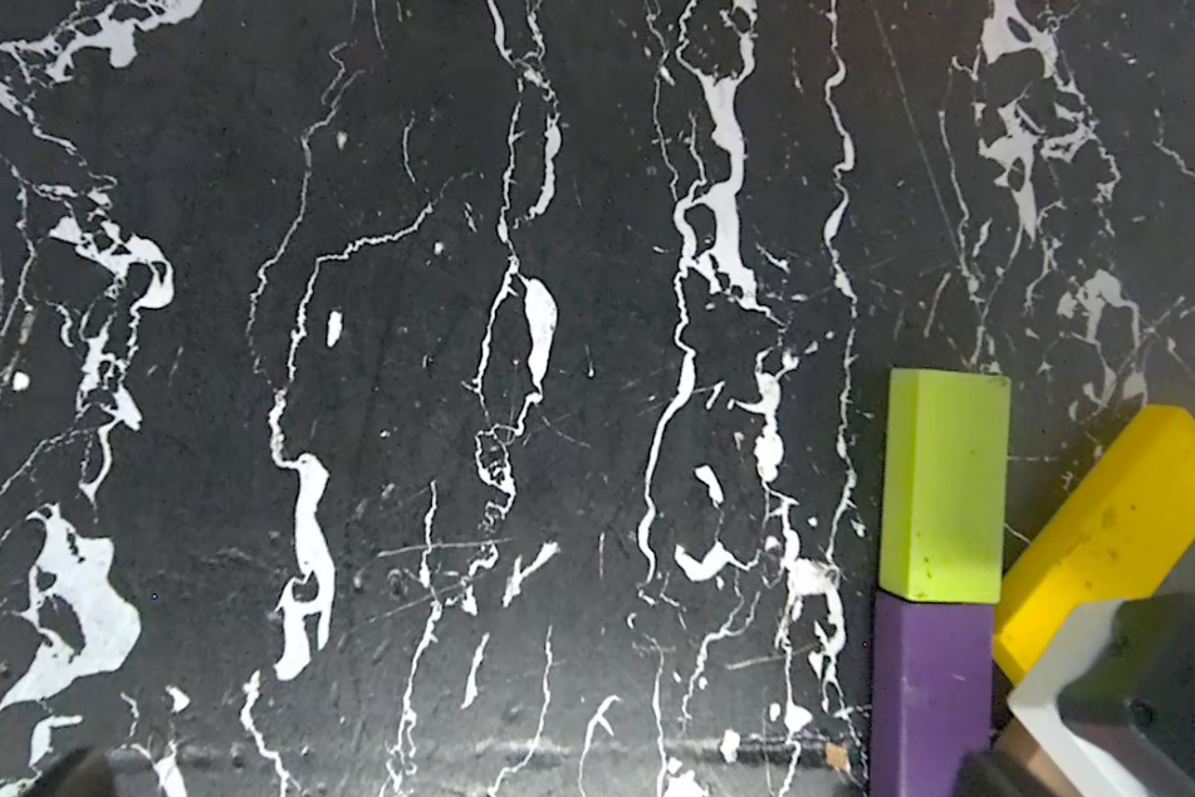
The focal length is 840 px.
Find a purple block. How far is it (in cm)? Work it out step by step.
Pixel: (931, 693)
Edge pixels: (873, 716), (991, 721)
Size in pixels = √((991 − 873)² + (721 − 716)²) = 118 px
Real size ≈ 3.2 cm
Distance = focal length × real size / size in pixels = 840 × 3.2 / 118 = 22.8 cm
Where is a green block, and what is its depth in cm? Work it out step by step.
Pixel: (948, 410)
Edge pixels: (885, 483), (1004, 490)
Size in pixels = √((1004 − 885)² + (490 − 483)²) = 119 px
Real size ≈ 3.4 cm
Distance = focal length × real size / size in pixels = 840 × 3.4 / 119 = 24.0 cm
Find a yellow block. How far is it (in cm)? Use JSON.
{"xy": [1107, 551], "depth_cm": 24.8}
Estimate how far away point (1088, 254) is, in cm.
26.9
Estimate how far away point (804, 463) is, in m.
0.245
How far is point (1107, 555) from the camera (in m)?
0.248
